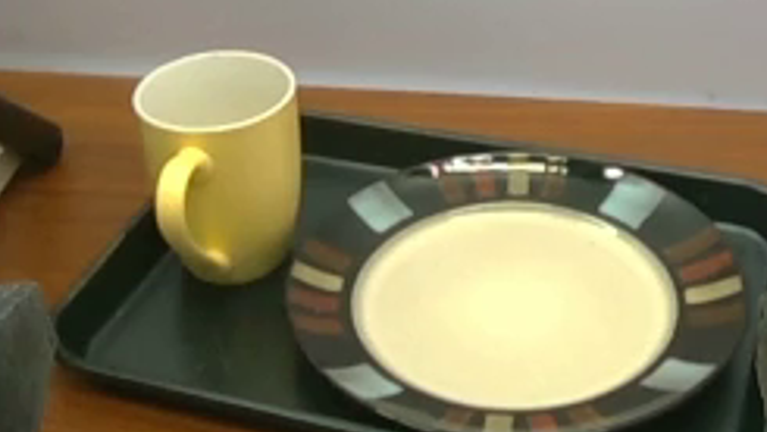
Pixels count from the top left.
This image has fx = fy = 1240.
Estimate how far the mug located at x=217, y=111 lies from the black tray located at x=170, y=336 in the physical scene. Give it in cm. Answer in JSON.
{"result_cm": 11.8}
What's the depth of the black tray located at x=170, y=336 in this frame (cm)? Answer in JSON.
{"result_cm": 61.4}
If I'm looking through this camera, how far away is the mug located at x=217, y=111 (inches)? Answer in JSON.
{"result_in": 25.2}
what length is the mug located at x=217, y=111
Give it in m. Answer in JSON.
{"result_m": 0.118}
